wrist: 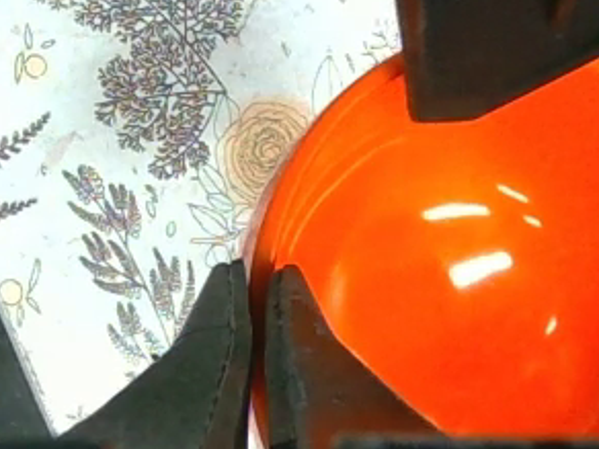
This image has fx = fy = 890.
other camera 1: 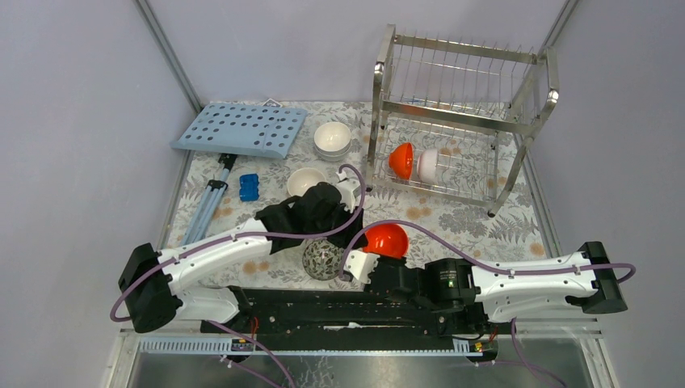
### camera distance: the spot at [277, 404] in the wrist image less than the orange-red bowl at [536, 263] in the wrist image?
Yes

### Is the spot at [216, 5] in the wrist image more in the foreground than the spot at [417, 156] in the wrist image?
No

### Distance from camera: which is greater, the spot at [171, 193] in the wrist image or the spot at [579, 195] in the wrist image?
The spot at [171, 193] in the wrist image

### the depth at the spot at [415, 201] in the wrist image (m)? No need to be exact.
0.20 m

